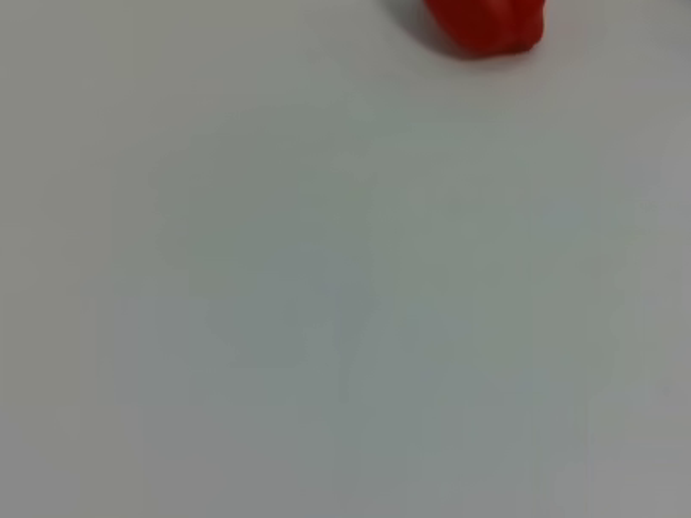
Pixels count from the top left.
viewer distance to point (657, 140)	19.8 inches.
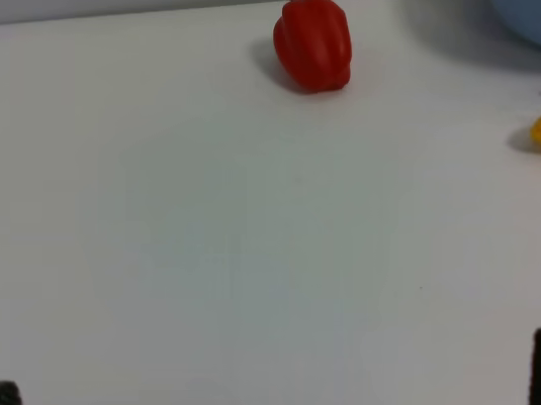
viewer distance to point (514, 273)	16.5 inches.
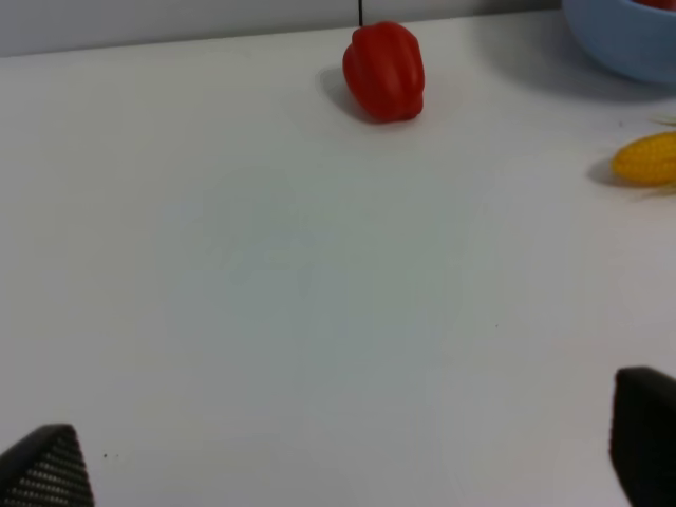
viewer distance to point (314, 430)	14.7 inches.
